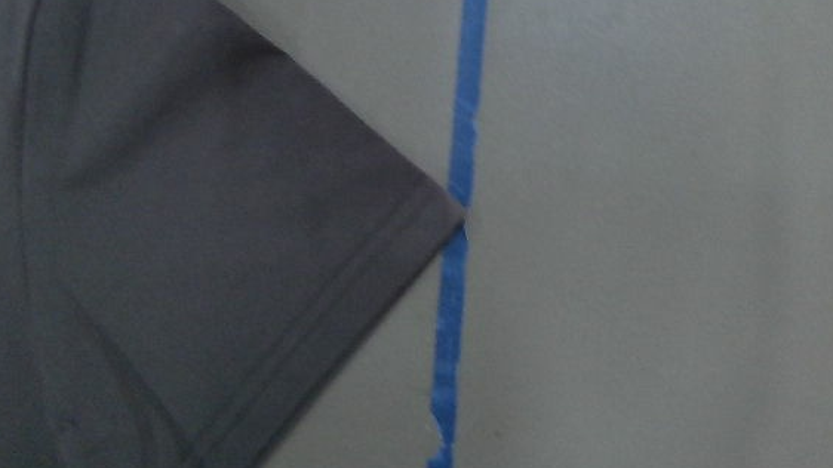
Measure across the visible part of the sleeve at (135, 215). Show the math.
Actual size ≈ 17.1 cm
Edges: (25, 106), (315, 392)
Apparent size = √((315 - 25)² + (392 - 106)²) = 407 px
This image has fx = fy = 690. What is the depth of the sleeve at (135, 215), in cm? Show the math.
Distance from the camera = focal length · actual size / apparent size = 690 · 17.1 / 407 = 29.0 cm
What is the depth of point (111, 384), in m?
0.27
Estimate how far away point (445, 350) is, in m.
0.27
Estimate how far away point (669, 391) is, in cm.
25.7
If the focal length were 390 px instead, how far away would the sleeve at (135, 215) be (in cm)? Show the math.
Distance from the camera = focal length · actual size / apparent size = 390 · 17.1 / 407 = 16.4 cm
